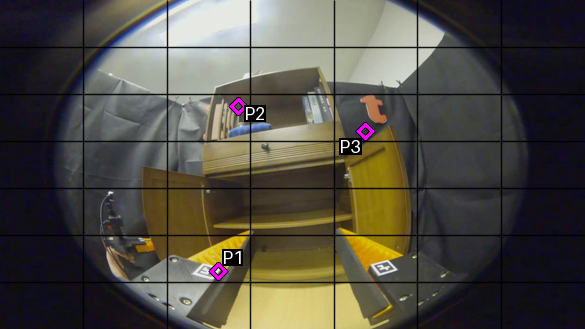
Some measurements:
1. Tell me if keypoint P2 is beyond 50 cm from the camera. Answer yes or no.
yes
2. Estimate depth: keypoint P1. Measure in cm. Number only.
6.0
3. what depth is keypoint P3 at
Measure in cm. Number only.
91.7
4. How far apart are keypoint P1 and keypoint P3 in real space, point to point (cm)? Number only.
105.8
